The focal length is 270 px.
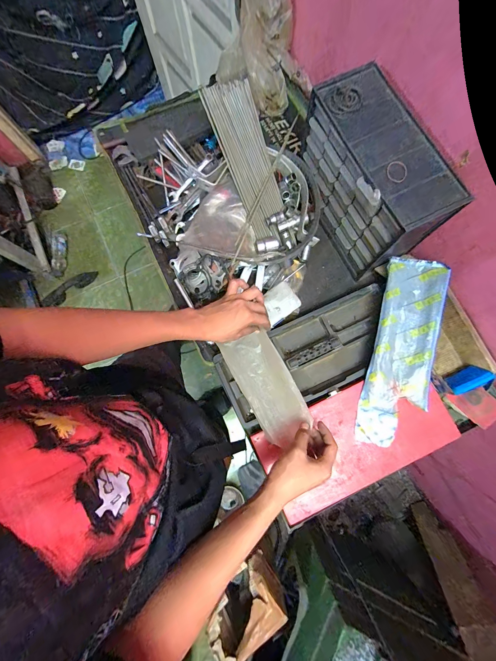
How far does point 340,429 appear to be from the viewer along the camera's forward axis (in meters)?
0.54

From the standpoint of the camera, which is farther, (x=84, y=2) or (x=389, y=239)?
(x=84, y=2)

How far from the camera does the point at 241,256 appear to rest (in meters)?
0.53

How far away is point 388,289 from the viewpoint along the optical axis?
0.53m

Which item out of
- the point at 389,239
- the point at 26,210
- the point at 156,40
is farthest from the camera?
the point at 26,210

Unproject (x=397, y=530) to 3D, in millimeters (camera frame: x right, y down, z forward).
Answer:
(651, 869, 1182)

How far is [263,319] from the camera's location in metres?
0.49

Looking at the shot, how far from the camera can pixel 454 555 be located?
976mm

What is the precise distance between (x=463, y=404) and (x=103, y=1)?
1964 millimetres

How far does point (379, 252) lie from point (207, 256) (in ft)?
1.11

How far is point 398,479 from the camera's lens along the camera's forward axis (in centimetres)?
125.1

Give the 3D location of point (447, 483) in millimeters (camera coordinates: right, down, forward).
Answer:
(828, 635, 1128)

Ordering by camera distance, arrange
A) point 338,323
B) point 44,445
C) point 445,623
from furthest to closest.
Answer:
point 445,623 → point 338,323 → point 44,445

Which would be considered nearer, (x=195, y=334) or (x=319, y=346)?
(x=195, y=334)

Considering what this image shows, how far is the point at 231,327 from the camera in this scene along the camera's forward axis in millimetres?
472

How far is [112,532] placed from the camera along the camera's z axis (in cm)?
24.4

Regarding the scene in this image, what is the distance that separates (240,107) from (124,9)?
123.5cm

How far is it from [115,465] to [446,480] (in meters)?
1.38

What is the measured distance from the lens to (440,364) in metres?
0.58

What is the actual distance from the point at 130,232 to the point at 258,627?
164.7 cm

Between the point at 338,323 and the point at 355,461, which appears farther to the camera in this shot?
the point at 338,323

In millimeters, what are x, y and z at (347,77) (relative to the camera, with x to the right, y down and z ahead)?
(164, -418, 448)

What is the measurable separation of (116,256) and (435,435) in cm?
151.0
